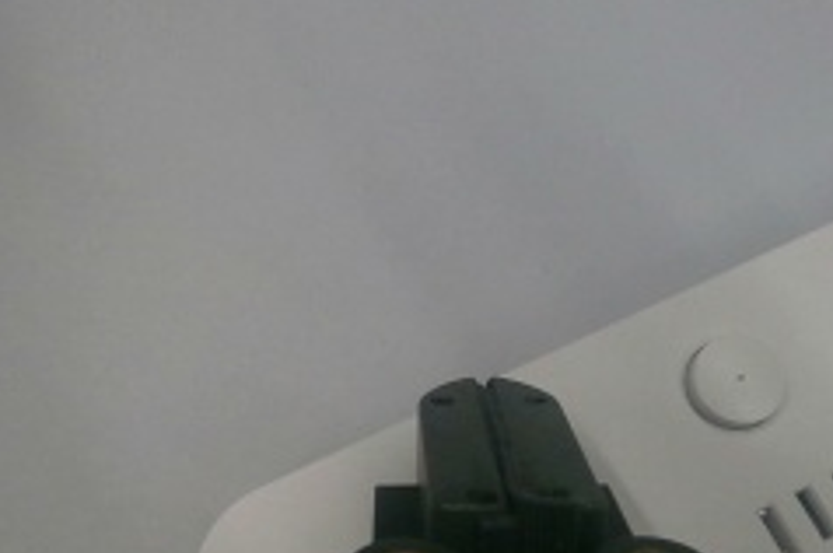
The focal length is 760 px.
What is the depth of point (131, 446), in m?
0.15
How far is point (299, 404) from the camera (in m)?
0.15
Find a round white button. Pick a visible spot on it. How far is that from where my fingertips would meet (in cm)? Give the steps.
Where the fingertips would meet: at (457, 439), depth: about 11.2 cm
Round white button: at (736, 383), depth: about 11.9 cm
Forward = object depth - fingertip depth = 11.9 - 11.2 = 0.7 cm
Right of the fingertips: about 4.4 cm
Down from the fingertips: about -0.8 cm
Total distance = sqrt(forward^2 + right^2 + down^2) = sqrt(0.7^2 + 4.4^2 + (-0.8)^2) = 4.5 cm
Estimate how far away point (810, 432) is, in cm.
11.7
